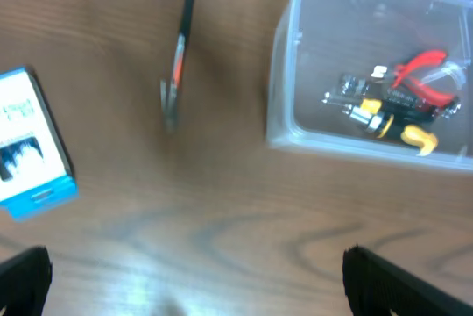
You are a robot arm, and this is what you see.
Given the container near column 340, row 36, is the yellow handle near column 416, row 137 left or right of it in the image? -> right
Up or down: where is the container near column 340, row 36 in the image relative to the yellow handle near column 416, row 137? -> up
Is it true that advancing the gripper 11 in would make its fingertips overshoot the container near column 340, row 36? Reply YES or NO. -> NO
